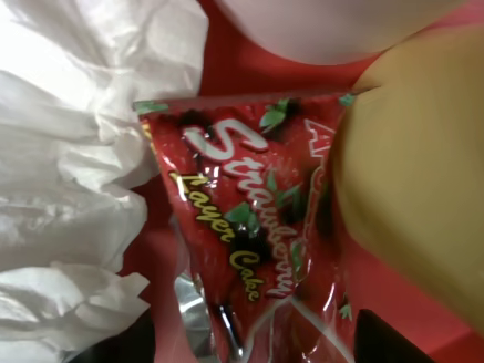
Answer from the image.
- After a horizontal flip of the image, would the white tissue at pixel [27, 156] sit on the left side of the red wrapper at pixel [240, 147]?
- no
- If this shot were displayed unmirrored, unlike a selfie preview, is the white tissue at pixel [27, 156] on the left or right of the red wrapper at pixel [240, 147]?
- left
